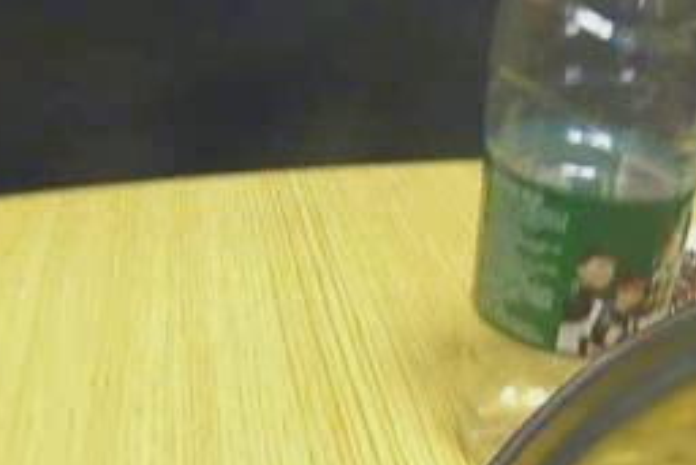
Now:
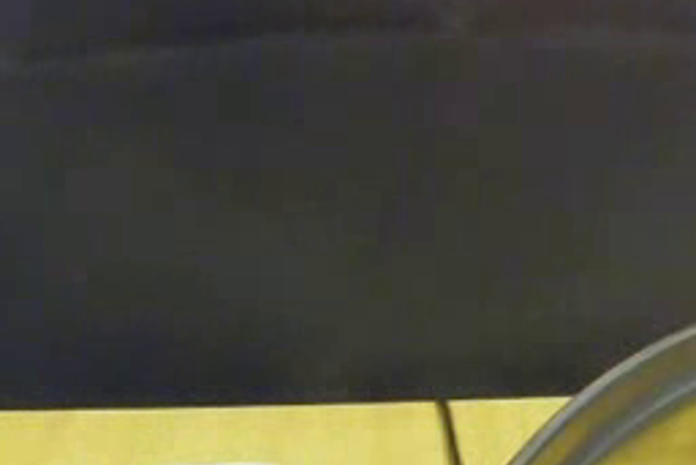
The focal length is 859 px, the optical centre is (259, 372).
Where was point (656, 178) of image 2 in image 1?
out of view
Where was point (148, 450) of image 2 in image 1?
out of view
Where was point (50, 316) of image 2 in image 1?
out of view
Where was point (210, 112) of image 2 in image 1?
out of view
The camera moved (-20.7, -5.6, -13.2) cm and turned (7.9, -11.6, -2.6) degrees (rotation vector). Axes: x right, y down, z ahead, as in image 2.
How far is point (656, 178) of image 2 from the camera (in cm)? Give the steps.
In image 1: out of view, so can't triangulate
Depth ≈ 54.7 cm
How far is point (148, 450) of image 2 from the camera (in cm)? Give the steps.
In image 1: out of view, so can't triangulate
Depth ≈ 63.0 cm
